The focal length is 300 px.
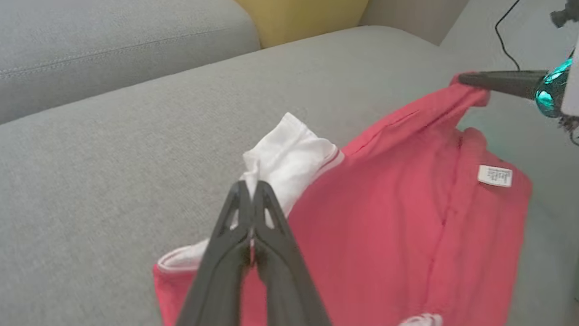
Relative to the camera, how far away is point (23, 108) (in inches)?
14.18

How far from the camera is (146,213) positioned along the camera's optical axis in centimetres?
22.5

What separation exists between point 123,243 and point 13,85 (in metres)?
0.33

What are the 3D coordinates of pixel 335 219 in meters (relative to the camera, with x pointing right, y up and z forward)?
(0.039, -0.049, 0.276)

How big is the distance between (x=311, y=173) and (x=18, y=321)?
0.19 meters

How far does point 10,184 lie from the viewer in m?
0.21

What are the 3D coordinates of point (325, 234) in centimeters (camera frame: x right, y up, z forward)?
(2.8, -6.0, 26.3)

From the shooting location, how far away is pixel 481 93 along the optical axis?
363mm

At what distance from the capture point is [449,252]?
0.28 meters

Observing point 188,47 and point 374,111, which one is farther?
point 188,47

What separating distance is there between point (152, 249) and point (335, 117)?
248 millimetres

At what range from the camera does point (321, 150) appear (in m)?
0.17

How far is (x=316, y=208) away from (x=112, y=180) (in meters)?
0.17

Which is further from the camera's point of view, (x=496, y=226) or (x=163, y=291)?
(x=496, y=226)

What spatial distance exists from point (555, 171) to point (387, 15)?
0.53m

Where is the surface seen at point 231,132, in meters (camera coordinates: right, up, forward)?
(-0.060, 0.031, 0.305)

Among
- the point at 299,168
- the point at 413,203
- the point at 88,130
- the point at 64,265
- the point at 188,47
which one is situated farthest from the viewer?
the point at 188,47

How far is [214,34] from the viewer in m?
0.53

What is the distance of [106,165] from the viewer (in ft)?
0.80

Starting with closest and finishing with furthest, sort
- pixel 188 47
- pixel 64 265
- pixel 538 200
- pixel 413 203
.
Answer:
pixel 64 265, pixel 413 203, pixel 538 200, pixel 188 47

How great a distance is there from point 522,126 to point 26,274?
0.64 metres

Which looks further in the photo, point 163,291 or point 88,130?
point 88,130

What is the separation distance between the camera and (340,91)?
16.15 inches
